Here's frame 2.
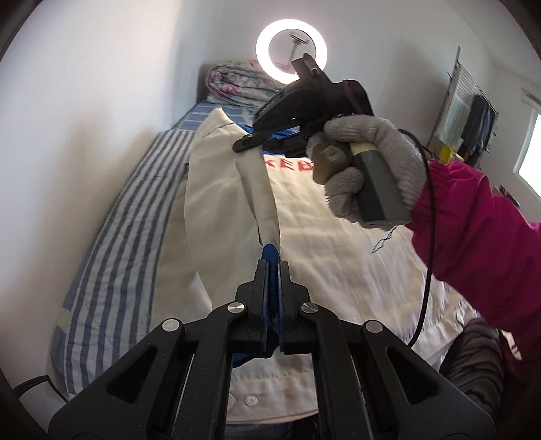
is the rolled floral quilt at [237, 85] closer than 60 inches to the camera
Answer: Yes
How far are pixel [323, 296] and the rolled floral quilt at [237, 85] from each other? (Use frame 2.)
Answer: 52.5 inches
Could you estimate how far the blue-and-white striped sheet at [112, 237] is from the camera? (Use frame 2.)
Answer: 10.6 inches
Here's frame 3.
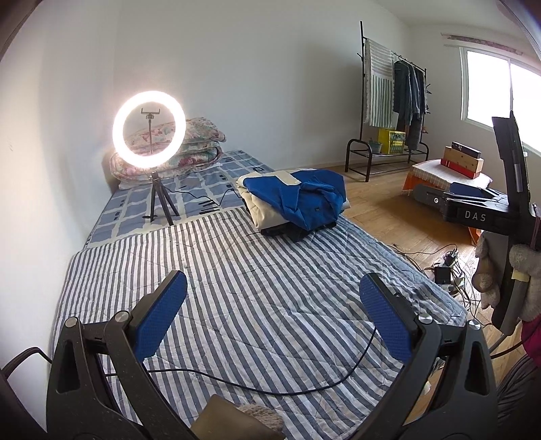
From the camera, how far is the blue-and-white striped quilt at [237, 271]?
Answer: 20.6 inches
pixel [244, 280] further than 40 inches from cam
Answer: No
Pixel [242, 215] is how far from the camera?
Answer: 30.2 inches
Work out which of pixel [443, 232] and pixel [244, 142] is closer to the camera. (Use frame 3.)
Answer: Pixel [443, 232]
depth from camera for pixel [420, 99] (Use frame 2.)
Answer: 72.0 inches
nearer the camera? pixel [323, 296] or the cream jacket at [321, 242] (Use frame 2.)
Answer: Pixel [323, 296]
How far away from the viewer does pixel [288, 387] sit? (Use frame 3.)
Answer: 10.4 inches
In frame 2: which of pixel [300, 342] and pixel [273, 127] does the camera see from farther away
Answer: Pixel [273, 127]
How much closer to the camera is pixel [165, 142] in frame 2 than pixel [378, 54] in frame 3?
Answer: 38.8 inches
